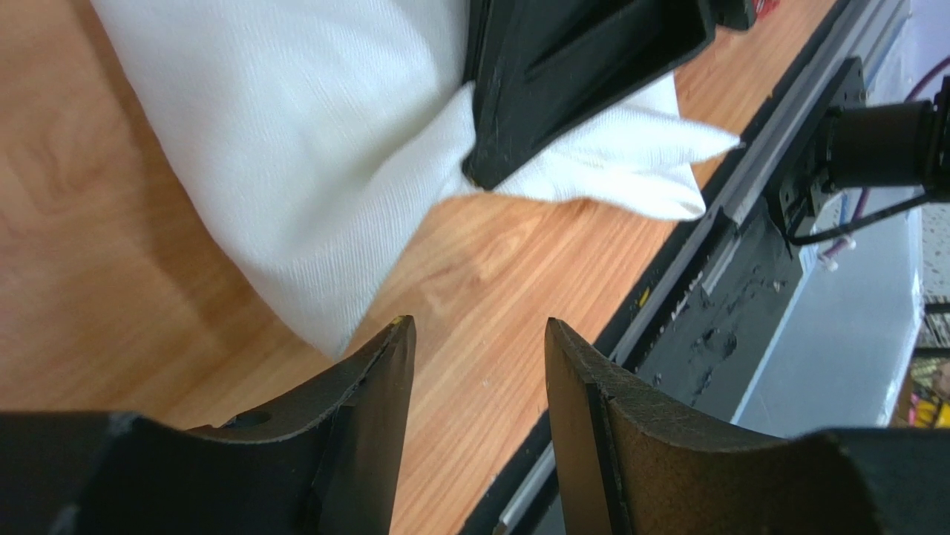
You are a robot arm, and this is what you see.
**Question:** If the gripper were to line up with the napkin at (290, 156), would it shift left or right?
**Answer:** left

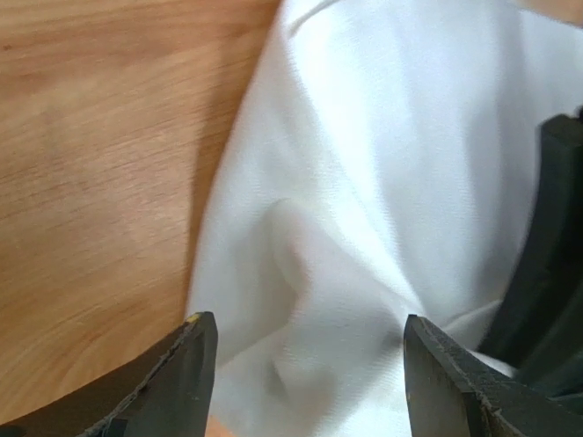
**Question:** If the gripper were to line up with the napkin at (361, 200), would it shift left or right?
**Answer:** right

